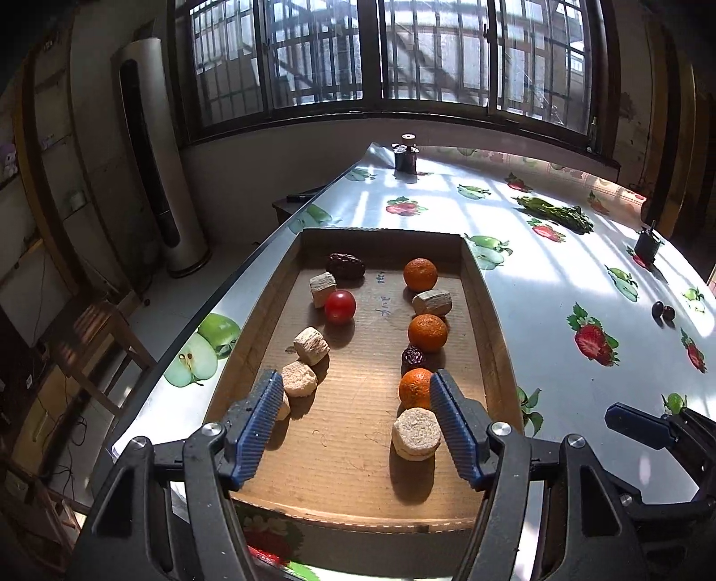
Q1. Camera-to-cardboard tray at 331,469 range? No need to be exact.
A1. 6 in

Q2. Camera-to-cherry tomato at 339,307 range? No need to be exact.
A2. 10 in

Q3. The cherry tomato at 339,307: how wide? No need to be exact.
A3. 1 in

